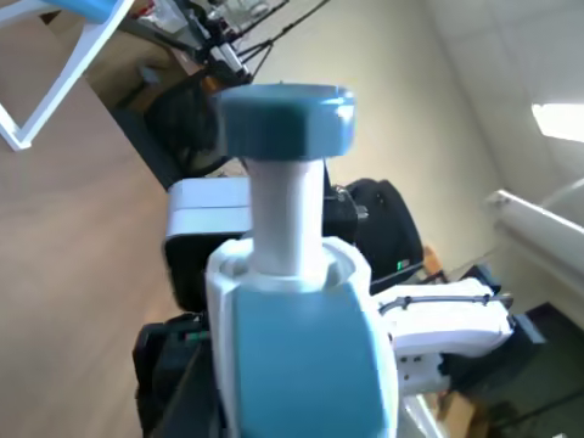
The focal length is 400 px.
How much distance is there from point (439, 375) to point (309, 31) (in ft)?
11.892

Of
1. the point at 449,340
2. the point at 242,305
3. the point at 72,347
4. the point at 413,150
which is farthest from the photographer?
the point at 413,150

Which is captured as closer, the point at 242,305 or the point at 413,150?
the point at 242,305

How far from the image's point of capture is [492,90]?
357.1 centimetres

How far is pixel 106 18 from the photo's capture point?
474 mm

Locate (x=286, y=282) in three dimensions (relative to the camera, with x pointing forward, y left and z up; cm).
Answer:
(7.0, 0.1, -1.1)

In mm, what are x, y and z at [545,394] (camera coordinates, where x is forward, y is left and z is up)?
(3513, -2203, -1531)

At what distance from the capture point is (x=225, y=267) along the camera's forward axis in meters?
0.077

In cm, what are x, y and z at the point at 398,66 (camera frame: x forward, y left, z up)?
(372.7, -98.8, 142.3)

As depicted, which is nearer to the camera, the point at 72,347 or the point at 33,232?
the point at 72,347

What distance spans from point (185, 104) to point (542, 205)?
2948mm

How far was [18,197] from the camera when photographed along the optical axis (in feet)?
1.616

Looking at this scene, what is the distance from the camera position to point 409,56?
372.1 centimetres

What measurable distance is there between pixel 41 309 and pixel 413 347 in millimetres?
402

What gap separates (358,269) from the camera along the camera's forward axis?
0.076 m

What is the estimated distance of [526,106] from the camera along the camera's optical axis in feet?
10.838

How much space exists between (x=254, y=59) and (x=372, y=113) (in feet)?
4.537

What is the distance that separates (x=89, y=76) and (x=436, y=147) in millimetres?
3254

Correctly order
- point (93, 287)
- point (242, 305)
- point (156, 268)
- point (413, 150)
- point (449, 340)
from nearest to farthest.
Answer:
point (242, 305), point (449, 340), point (93, 287), point (156, 268), point (413, 150)

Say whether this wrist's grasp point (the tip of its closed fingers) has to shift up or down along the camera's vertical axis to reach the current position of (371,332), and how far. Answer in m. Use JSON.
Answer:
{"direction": "up", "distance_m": 0.018}

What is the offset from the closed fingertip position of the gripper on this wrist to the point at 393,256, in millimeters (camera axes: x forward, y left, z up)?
(123, -60, 16)

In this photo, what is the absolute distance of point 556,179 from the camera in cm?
342.2

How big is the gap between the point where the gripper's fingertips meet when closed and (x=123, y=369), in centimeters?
49.0

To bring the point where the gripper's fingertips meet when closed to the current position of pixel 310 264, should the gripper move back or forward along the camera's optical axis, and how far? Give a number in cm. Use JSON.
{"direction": "back", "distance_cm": 2.4}

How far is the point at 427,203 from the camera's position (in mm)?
4041

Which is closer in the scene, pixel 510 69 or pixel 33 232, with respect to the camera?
pixel 33 232

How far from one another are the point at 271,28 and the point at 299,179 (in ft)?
11.317
